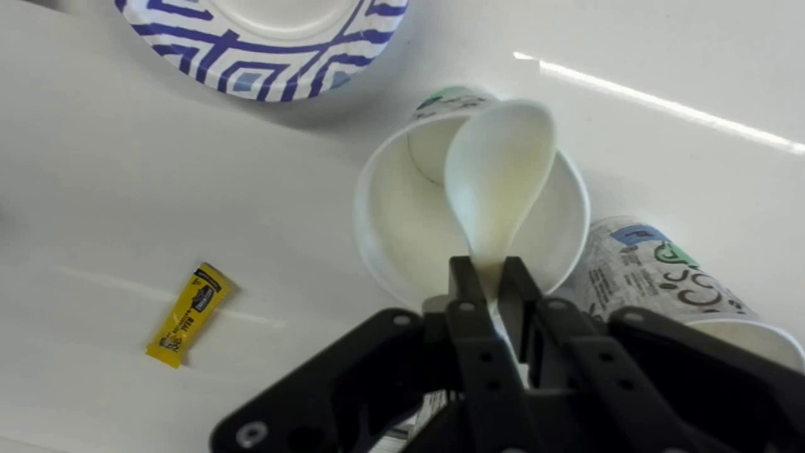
the yellow packet real width:
1.0 inches
distance from the white-and-purple patterned dish seen at [286, 65] to the pale plastic spoon seen at [500, 164]:
5.4 inches
the white-and-purple patterned dish distance to camera:
9.2 inches
farther target (the yellow packet, the pale plastic spoon):
the yellow packet
